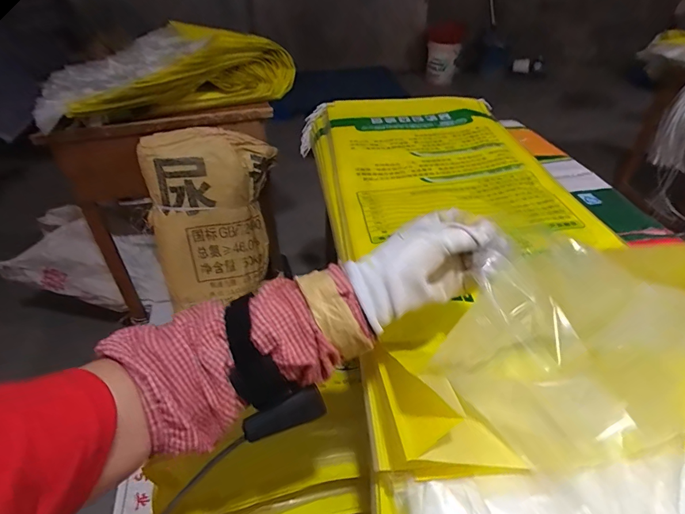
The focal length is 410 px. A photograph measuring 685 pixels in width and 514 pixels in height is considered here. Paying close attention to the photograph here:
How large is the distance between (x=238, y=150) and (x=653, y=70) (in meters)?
1.79

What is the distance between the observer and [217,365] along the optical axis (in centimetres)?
30.0

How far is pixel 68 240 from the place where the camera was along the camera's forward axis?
1.30 meters

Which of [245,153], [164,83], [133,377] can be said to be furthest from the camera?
[245,153]

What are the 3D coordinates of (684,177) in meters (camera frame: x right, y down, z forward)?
(1.347, -0.314, 1.598)

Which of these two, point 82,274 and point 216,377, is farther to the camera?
point 82,274

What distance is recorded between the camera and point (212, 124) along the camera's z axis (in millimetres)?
1061

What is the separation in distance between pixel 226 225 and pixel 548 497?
98.3cm

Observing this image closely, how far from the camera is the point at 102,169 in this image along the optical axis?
40.94 inches

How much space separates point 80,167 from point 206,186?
13.33 inches

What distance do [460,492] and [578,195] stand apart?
0.65 meters

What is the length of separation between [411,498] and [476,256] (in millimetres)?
213

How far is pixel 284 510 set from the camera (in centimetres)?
52.7

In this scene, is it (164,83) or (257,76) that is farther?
(257,76)

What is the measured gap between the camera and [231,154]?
1048mm

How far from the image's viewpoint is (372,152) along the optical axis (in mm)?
827

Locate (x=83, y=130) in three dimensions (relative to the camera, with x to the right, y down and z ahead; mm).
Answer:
(-621, -303, 971)

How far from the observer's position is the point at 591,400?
29.0 cm

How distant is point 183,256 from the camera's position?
1206 mm

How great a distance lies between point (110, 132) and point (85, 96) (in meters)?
0.09

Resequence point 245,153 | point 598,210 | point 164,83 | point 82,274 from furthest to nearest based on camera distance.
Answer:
point 82,274, point 245,153, point 164,83, point 598,210

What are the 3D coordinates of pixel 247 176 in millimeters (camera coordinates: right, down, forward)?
(-256, -216, 1089)
